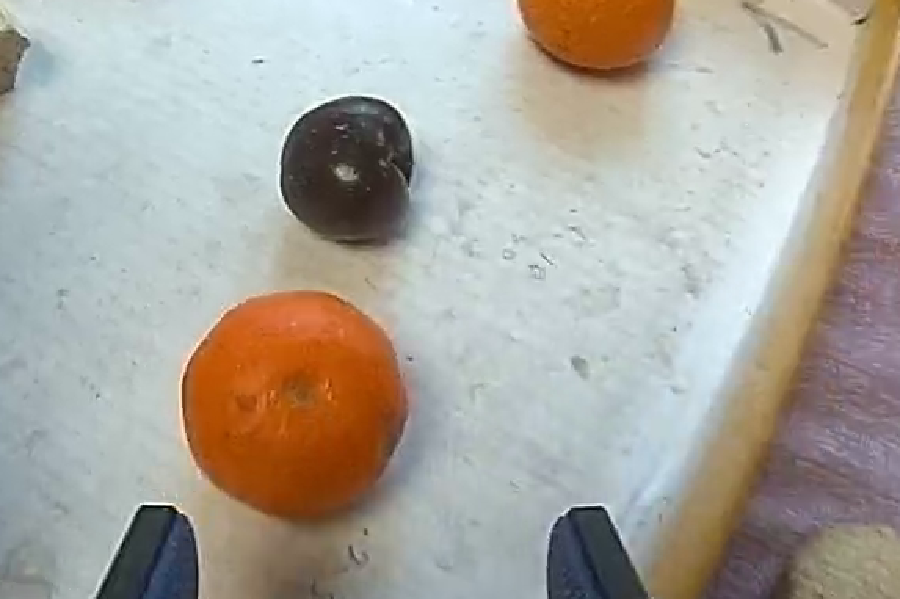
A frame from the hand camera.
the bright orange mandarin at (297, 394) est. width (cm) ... 3.4
